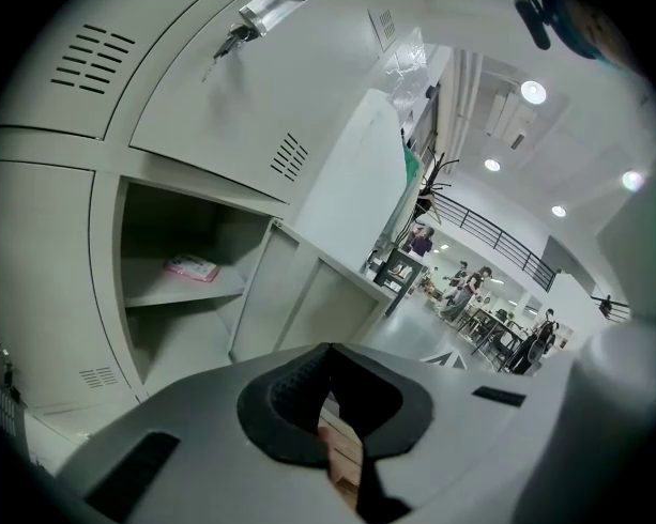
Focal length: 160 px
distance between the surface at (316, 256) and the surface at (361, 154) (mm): 267
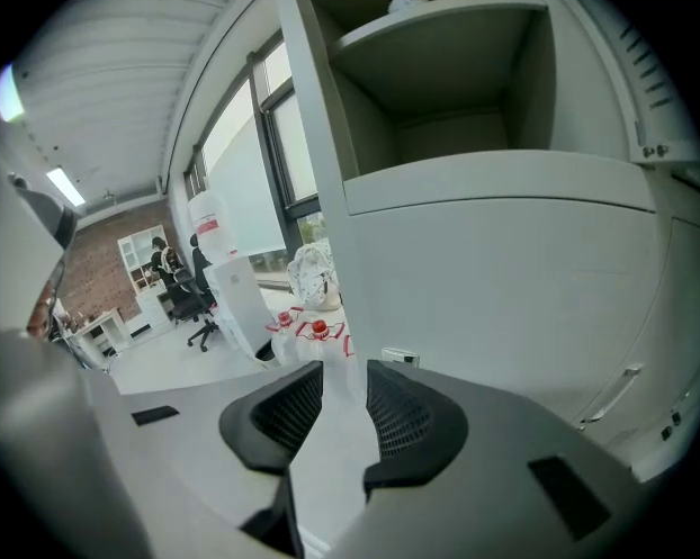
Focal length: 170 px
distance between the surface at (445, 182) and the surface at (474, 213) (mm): 27
